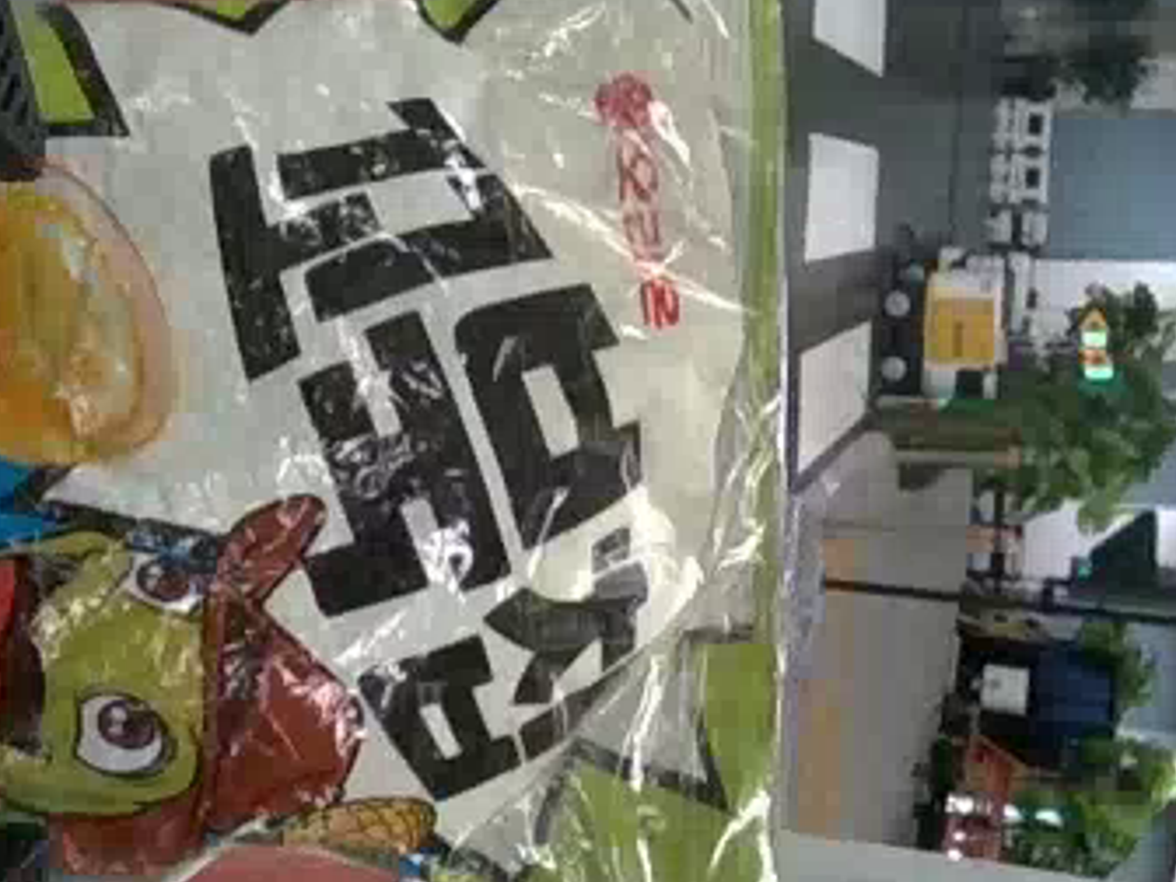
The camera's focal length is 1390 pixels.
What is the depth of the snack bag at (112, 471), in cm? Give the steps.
Real size ≈ 11.9 cm
Endpoints: (97, 7), (125, 871)
Size in pixels = √((125 - 97)² + (871 - 7)²) = 864 px
Distance = focal length × real size / size in pixels = 1390 × 11.9 / 864 = 19.1 cm
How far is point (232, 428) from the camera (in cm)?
17.9
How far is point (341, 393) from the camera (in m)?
0.18
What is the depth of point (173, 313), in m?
0.18
